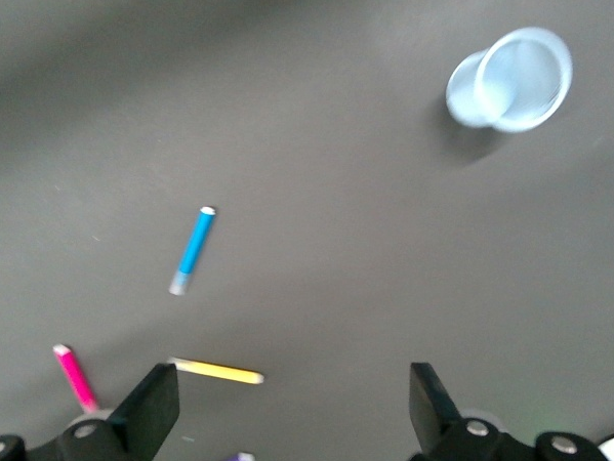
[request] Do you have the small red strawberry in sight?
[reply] no
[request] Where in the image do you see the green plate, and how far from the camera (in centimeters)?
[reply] I'd need a view that shows the green plate, and this one doesn't.
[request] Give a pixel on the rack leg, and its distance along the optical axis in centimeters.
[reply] I don't see a rack leg.
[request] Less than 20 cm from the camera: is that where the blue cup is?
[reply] no
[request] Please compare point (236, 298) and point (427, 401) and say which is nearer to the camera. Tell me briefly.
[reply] Looks like point (427, 401).
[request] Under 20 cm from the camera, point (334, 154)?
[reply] no
